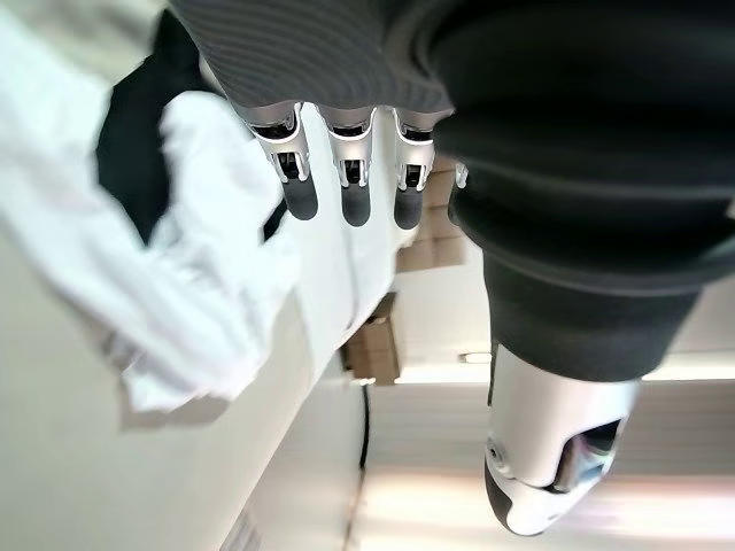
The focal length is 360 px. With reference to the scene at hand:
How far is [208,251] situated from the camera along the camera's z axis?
358mm

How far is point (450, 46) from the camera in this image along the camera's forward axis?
0.163 ft

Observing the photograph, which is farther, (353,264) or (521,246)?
(353,264)

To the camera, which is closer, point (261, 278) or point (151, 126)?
point (151, 126)

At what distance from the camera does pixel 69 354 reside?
29.5 centimetres

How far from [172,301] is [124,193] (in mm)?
101

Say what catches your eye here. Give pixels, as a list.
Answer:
- black garment [128, 150]

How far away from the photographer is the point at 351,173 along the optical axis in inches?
6.01

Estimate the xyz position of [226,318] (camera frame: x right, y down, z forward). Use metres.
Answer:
(-0.158, 0.021, 0.373)

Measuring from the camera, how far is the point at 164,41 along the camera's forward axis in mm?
368

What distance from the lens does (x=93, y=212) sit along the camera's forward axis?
0.974 ft

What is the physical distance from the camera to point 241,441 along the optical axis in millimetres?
498

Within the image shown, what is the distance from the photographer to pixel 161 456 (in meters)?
0.37

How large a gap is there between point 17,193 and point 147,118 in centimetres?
12.3

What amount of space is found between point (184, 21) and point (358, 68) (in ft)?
0.11

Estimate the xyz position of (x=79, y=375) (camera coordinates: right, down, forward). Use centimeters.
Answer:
(-25.3, 6.6, 30.2)

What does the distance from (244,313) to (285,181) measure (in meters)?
0.28

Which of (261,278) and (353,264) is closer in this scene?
(261,278)
